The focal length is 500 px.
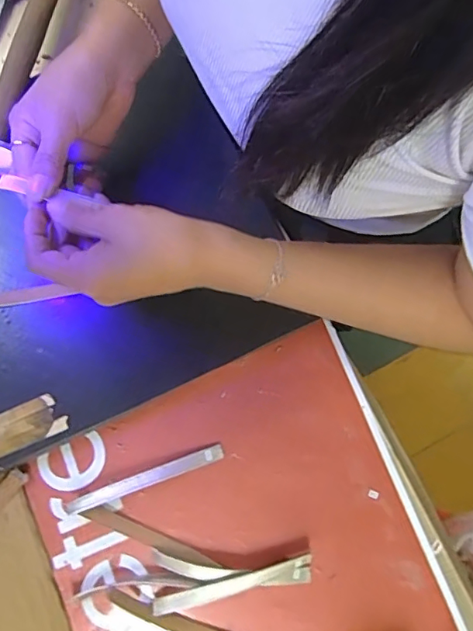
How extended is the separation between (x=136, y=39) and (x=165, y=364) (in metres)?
0.25

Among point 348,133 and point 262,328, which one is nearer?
point 348,133

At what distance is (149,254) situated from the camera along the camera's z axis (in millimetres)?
302

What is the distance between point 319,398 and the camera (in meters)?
0.44

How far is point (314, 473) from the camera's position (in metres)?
0.44

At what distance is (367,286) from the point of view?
1.104 feet

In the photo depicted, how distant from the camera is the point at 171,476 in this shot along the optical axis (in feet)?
1.37

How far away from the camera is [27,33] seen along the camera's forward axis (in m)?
0.41

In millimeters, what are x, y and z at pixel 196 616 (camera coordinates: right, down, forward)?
(-32, 236, 419)

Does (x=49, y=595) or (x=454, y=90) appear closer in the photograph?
(x=454, y=90)

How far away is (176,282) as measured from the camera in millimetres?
309

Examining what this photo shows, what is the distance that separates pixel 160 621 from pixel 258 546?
3.72 inches

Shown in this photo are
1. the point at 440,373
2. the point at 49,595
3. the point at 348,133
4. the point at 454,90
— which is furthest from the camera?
the point at 440,373

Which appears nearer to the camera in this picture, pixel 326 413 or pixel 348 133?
pixel 348 133

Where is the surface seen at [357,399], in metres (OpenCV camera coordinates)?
(0.103, 0.070, 0.443)

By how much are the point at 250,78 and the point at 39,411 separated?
296mm

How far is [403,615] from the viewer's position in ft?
1.41

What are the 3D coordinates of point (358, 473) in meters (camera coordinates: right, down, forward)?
(0.101, 0.130, 0.438)

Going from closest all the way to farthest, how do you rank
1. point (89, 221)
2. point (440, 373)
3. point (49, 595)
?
point (89, 221)
point (49, 595)
point (440, 373)

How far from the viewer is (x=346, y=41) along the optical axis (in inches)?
7.17

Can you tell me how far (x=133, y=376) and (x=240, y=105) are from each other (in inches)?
9.11

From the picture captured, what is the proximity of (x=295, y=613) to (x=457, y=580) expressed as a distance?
0.443 ft

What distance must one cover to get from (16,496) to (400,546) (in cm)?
31.4
